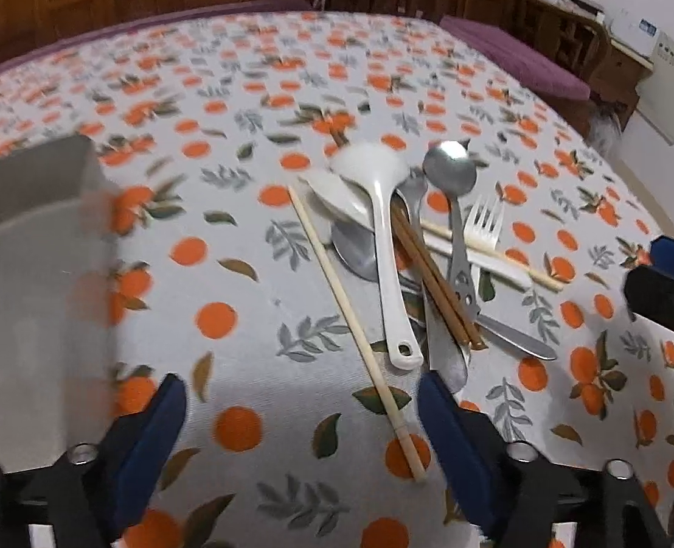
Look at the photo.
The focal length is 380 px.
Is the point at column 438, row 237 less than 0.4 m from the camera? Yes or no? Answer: yes
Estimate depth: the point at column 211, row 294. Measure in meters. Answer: 0.189 m
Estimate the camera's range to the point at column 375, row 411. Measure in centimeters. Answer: 16.4 cm
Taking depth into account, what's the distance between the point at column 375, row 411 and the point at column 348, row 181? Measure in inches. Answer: 5.5 in
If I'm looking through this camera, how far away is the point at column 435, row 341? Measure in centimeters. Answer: 17.7 cm
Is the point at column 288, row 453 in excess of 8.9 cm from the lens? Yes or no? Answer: yes
